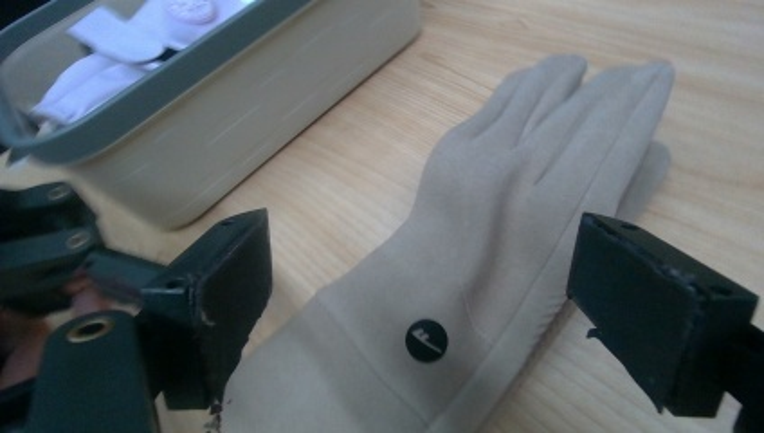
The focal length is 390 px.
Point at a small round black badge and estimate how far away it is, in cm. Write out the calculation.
Pixel: (426, 334)
Edge pixels: (406, 340), (447, 340)
Apparent span = 447 - 406 = 41 px
Real span: about 1.6 cm
Depth = focal length * real span / apparent span = 390 * 1.6 / 41 = 15.2 cm
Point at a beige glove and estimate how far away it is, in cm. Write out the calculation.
Pixel: (359, 370)
Edge pixels: (410, 215), (541, 332)
Apparent span = sqrt((541 - 410)^2 + (332 - 215)^2) = 176 px
Real span: about 7.3 cm
Depth = focal length * real span / apparent span = 390 * 7.3 / 176 = 16.2 cm
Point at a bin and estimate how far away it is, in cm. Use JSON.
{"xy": [179, 138], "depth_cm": 20.5}
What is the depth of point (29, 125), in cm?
22.0
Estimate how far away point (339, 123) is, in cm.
26.5
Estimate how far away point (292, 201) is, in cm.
23.5
